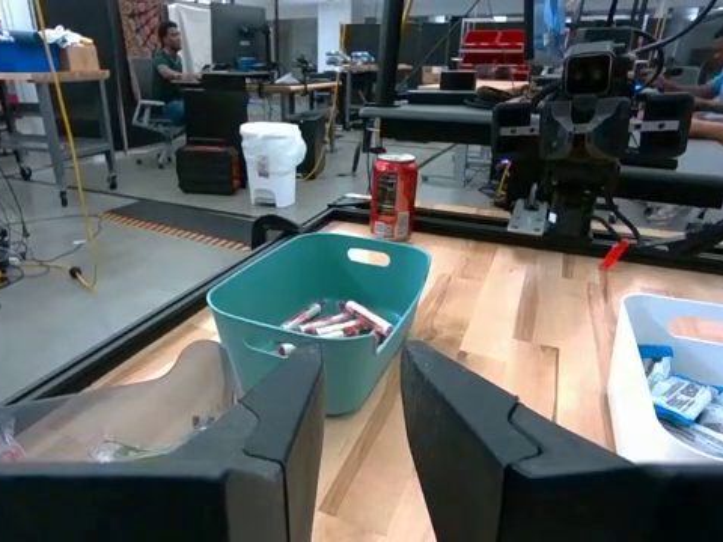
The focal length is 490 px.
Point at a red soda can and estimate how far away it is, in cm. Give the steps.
Pixel: (396, 167)
Edge pixels: (370, 194), (415, 199)
Span in the image = √((415 - 370)² + (199 - 194)²) = 45 px
Real span ≈ 6.6 cm
Depth = focal length · real span / span in the image = 490 · 6.6 / 45 = 71.9 cm
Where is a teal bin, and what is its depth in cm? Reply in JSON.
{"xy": [317, 270], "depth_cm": 52.8}
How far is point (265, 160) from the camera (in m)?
3.919
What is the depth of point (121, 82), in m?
4.685
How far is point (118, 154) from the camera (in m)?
5.086
